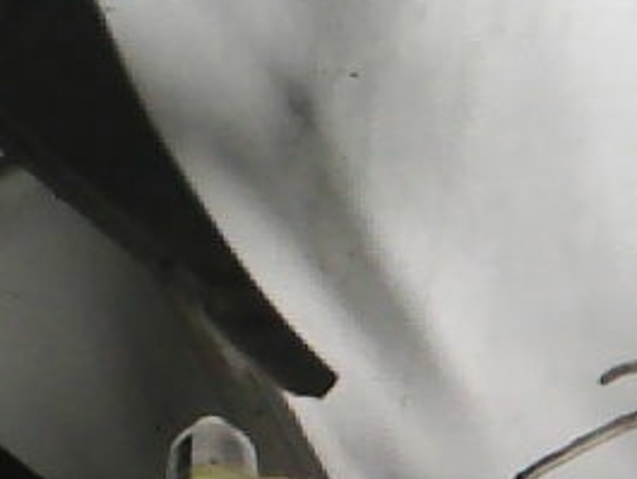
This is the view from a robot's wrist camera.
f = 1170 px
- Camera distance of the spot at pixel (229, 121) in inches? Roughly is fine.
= 12
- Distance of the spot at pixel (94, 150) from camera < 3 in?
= no
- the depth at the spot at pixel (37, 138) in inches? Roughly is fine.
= 7
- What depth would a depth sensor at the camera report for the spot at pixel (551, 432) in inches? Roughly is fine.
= 9
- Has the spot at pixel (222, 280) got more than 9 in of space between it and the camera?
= no
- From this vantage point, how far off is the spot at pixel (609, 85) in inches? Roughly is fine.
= 9
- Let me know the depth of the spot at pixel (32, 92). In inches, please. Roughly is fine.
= 7
